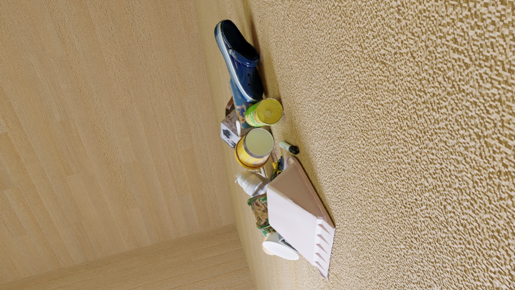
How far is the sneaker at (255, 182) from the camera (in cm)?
127.0
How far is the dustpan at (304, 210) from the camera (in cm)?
92.2
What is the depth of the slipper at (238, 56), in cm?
107.8
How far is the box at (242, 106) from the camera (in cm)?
118.1
